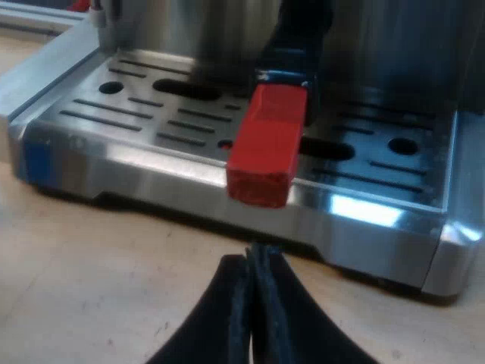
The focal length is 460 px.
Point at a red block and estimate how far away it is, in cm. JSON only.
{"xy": [263, 159], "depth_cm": 14.7}
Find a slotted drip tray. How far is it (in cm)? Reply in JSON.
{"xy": [371, 143], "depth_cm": 30.2}
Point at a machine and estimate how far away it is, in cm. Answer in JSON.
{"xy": [132, 113], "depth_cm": 33.9}
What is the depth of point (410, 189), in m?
0.27
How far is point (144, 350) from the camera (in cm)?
26.2
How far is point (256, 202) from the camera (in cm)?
15.4
